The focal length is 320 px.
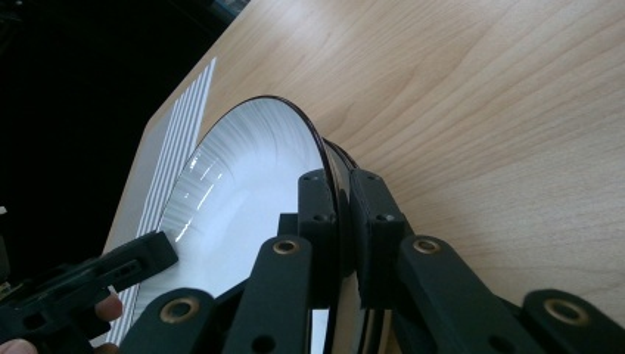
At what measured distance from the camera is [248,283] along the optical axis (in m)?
0.060

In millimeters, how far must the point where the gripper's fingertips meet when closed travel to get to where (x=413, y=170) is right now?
75

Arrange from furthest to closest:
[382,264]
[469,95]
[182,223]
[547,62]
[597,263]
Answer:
[182,223], [469,95], [547,62], [597,263], [382,264]

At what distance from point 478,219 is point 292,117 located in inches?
3.86

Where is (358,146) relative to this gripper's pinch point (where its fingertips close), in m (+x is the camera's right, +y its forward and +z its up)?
(0.022, 0.093, 0.028)

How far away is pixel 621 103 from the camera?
0.117m

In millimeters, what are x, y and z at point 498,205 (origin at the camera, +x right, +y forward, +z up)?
(79, 134, -12)

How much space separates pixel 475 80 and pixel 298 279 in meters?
0.151

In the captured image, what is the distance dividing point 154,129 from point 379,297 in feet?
2.317

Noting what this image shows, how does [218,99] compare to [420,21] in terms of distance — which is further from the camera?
[218,99]

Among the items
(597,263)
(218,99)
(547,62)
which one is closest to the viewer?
(597,263)

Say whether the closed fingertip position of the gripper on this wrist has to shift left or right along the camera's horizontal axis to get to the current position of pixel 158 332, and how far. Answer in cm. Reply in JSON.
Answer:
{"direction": "left", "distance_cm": 3.3}

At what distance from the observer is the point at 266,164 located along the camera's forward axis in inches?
7.55

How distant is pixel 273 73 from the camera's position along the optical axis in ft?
1.108

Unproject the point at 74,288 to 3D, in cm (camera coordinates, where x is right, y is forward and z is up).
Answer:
(-12.8, 17.2, -6.0)

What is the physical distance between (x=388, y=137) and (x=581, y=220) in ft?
0.330

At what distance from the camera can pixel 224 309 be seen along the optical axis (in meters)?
0.063

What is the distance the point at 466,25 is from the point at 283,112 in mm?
115

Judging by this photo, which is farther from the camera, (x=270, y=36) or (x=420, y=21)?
(x=270, y=36)

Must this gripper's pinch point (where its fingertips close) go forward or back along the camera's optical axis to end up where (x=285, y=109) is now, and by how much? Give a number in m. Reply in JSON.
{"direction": "forward", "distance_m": 0.051}

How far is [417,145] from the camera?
17.4 centimetres

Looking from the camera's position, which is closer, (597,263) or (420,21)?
(597,263)

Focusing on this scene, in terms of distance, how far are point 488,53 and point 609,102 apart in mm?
60

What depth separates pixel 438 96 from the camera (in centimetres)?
17.6

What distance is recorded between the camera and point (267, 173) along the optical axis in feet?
0.625

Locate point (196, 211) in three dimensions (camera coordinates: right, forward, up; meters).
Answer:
(-0.077, 0.214, -0.023)

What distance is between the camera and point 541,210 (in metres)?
0.122
